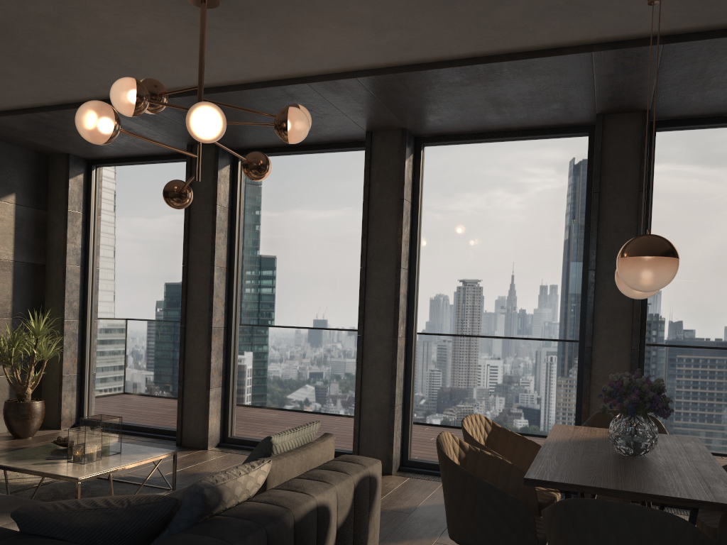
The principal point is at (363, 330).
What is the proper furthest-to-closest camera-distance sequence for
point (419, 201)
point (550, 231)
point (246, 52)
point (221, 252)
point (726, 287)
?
point (221, 252), point (419, 201), point (550, 231), point (726, 287), point (246, 52)

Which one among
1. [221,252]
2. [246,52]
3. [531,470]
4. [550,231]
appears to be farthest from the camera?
[221,252]

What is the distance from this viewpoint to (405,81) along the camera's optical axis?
434cm

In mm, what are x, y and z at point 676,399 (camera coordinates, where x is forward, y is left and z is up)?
(4909, -2454, -548)

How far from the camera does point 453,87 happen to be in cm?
442

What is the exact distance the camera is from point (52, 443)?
4.70 meters

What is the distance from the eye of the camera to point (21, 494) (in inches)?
173

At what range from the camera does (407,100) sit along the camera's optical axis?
471 centimetres

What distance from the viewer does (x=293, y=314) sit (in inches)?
242

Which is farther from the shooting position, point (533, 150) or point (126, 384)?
point (126, 384)

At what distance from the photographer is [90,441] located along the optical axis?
416 centimetres

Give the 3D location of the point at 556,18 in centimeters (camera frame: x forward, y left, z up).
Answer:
(346, -107, 172)

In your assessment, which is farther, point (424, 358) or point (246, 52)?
point (424, 358)

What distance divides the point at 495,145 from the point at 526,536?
377cm

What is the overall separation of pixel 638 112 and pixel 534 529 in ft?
11.7

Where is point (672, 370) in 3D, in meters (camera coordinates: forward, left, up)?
(4.92, -2.43, -0.32)

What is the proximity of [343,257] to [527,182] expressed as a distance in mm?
1790

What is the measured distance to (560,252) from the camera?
523 centimetres

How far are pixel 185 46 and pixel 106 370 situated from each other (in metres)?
4.11

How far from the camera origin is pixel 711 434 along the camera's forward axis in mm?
4824

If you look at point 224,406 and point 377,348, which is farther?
point 224,406

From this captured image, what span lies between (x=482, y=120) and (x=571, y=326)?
184 cm

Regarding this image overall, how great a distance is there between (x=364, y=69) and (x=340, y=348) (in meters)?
2.59
